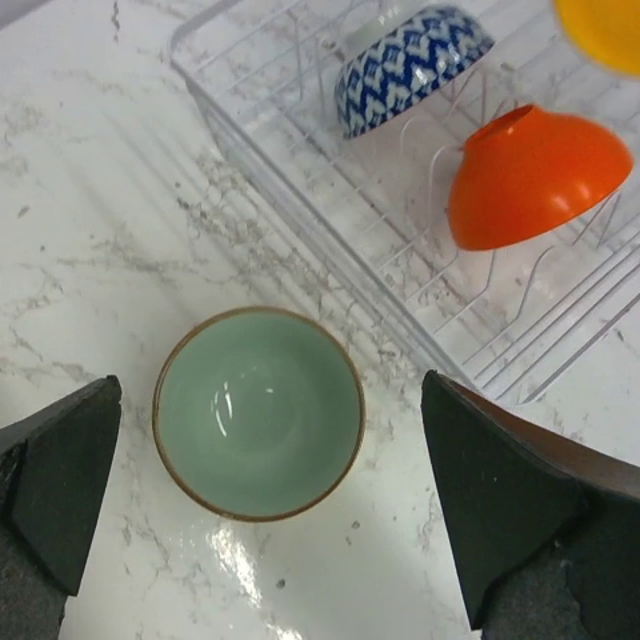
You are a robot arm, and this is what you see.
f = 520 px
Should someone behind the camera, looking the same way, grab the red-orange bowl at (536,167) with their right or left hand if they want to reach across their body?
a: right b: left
b
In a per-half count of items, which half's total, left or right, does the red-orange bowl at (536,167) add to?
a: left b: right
b
